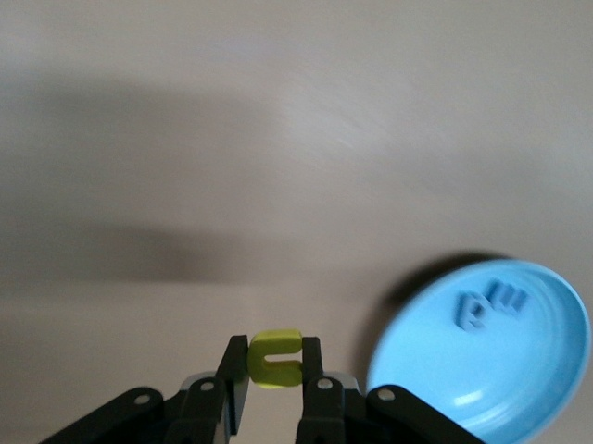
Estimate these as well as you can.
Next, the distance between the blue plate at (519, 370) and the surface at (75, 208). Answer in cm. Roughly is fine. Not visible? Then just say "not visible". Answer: 39 centimeters
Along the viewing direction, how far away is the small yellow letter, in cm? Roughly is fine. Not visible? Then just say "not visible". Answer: 14 centimeters
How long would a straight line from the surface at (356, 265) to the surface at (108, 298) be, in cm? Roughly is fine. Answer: 18 centimeters
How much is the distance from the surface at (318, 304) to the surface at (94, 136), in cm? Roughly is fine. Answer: 19 centimeters
